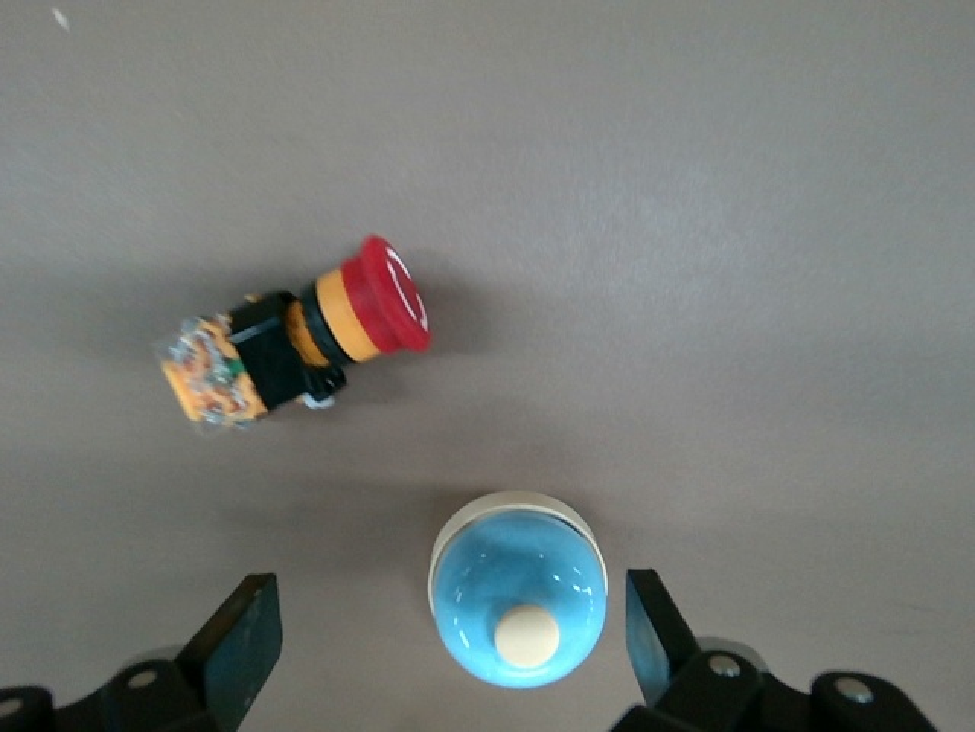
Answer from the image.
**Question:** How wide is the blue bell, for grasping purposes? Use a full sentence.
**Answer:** To grasp the blue bell, the gripper must open about 5.9 cm.

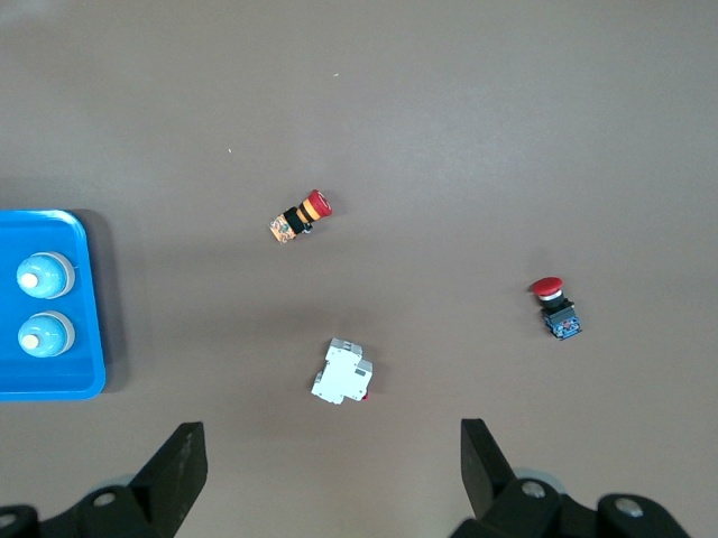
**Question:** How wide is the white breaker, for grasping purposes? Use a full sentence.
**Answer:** To grasp the white breaker, the gripper must open about 6.5 cm.

